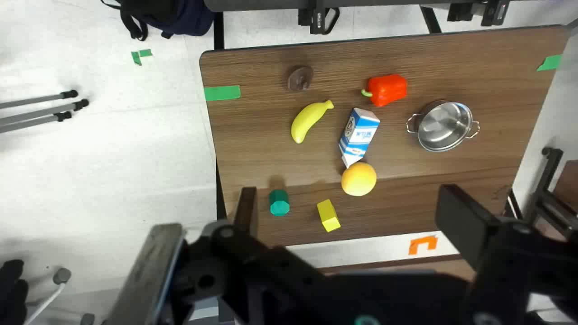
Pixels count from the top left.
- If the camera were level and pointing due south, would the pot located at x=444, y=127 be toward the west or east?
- west
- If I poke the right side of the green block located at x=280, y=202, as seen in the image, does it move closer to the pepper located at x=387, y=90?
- no
